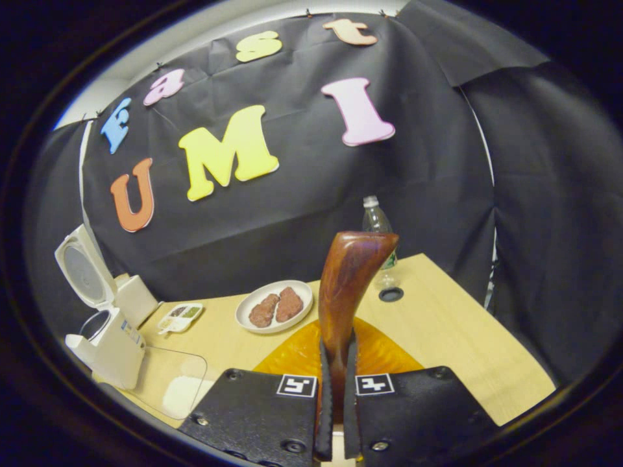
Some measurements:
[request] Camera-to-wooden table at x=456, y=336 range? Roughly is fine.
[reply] Approx. 9 in
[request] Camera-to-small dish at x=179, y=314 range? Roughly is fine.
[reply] Approx. 21 in
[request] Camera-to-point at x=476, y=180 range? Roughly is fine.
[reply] Approx. 21 in
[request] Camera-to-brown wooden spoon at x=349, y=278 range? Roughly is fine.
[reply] Approx. 3 in
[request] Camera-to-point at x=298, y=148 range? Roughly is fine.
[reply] Approx. 24 in
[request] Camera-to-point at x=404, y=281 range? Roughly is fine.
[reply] Approx. 17 in
